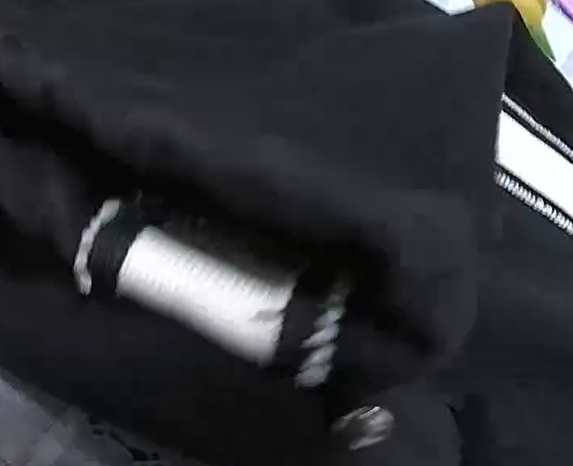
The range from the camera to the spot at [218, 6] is 0.18 m.
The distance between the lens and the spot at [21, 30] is 0.15 m.
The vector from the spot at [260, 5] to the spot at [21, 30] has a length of 0.09 m.
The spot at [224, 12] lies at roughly 0.18 m from the camera.
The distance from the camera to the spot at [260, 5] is 0.18 m.
